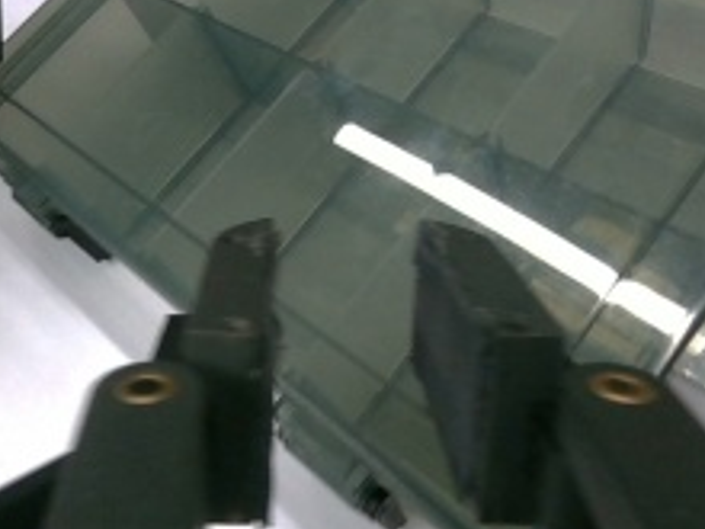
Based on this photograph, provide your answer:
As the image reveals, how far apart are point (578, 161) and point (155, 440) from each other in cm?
15.1

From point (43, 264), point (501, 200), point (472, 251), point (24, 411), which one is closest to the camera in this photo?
point (472, 251)

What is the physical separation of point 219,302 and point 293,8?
16.2 centimetres

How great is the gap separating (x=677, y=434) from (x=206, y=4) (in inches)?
6.65

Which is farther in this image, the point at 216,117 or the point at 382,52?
the point at 216,117

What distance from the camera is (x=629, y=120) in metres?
0.186

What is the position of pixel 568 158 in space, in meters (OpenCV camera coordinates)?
(0.056, -0.028, 0.186)

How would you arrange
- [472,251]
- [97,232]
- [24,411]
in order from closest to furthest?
1. [472,251]
2. [97,232]
3. [24,411]

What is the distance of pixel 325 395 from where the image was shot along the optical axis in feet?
0.419

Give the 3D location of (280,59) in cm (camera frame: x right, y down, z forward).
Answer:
(-1.9, -5.3, 17.6)

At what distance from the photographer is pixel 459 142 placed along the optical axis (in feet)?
0.496

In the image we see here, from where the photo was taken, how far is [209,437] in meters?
0.073

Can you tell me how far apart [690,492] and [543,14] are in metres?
0.171

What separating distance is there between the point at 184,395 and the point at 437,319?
0.117 feet

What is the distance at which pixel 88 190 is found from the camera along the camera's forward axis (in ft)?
0.620

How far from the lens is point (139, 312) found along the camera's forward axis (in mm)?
200

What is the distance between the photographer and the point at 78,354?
7.82 inches

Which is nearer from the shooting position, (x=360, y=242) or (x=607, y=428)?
(x=607, y=428)

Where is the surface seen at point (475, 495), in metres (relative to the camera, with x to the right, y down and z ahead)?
(0.014, 0.026, 0.082)

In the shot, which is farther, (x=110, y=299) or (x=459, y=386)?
(x=110, y=299)

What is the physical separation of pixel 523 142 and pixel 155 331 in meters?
0.111

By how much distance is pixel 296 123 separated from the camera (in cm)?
17.2

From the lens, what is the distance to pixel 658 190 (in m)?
0.176
